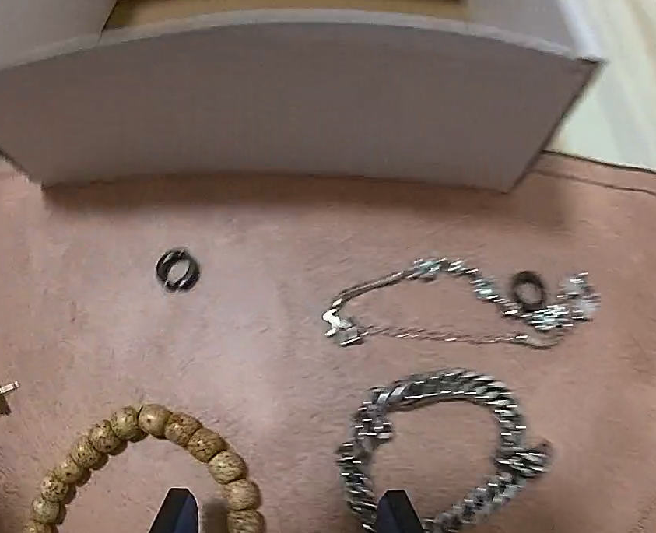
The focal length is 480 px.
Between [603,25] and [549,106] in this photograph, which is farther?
[603,25]

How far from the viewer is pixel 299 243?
0.510 feet

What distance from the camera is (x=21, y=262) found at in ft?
0.506

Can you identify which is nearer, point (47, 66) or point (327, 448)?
point (47, 66)

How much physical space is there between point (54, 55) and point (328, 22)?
67 mm

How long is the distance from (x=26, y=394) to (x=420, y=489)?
134 millimetres

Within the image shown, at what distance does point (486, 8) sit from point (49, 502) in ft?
0.812

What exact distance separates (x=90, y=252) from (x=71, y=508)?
0.289ft

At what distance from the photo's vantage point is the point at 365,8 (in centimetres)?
19.7

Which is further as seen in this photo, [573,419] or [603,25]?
[603,25]

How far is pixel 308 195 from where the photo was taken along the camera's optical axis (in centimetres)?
16.2

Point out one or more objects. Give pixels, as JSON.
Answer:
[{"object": "silver chain bracelet", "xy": [445, 450]}, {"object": "wooden bead bracelet", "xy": [149, 504]}]

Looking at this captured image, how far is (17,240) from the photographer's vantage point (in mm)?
158

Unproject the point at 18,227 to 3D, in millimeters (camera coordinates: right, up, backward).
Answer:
(-118, 22, -160)

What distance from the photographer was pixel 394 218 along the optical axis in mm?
159

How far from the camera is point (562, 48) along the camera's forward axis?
0.101 m

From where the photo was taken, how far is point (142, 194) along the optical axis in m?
0.163

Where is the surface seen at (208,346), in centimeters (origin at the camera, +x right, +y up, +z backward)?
(-3.7, -2.4, -14.3)
